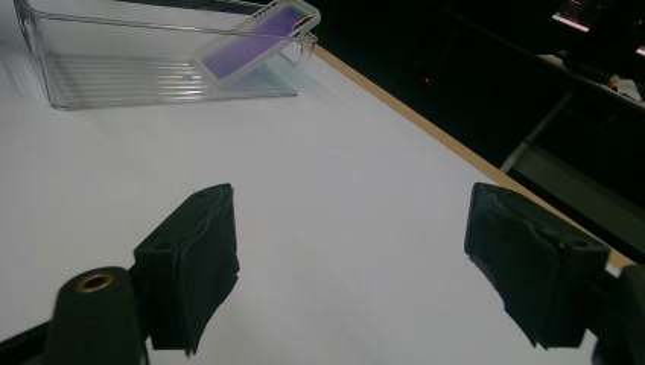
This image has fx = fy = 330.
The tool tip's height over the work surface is 10 centimetres.
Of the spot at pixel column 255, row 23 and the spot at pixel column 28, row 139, the spot at pixel column 255, row 23 is higher.
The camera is 17 centimetres above the work surface.
